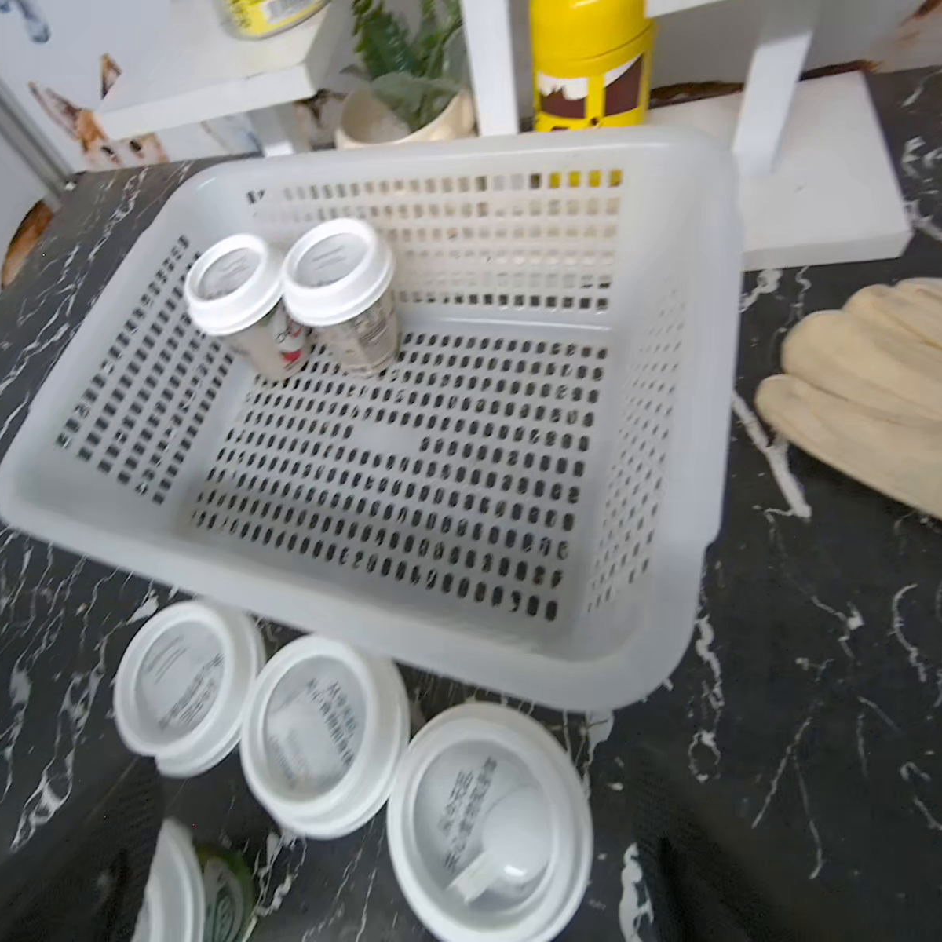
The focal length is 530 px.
<question>Fingers closer to the yogurt cup at pixel (237, 312) or the white slotted basket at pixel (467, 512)? Tell me briefly.</question>
<answer>It's the white slotted basket.</answer>
<question>How would you describe where the yellow bottle at pixel (593, 37) is, relative to the fingers, on all three gripper axes? [mm] Tell me briefly.</question>
<answer>111 mm right, 163 mm up and 313 mm forward, gripper frame.</answer>
